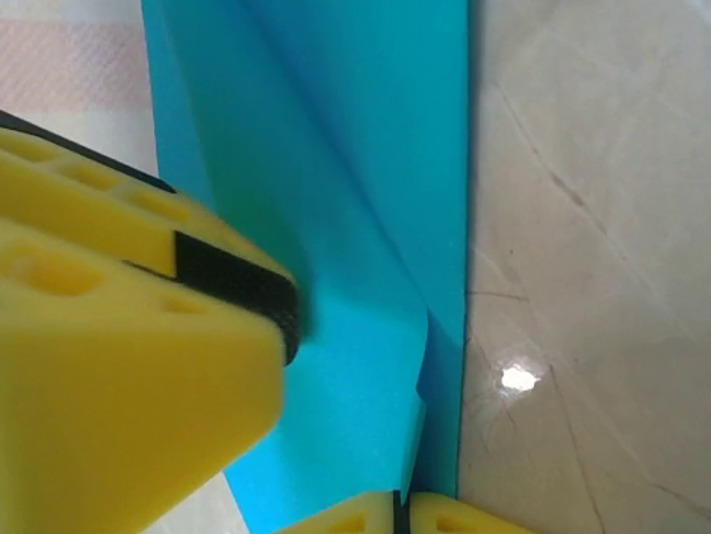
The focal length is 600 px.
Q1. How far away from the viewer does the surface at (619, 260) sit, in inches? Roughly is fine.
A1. 2

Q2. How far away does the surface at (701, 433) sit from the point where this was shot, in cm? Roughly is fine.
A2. 5

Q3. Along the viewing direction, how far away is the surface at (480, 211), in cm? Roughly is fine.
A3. 7

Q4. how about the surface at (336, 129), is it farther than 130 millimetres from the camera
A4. No

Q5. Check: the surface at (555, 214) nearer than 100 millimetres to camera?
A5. Yes

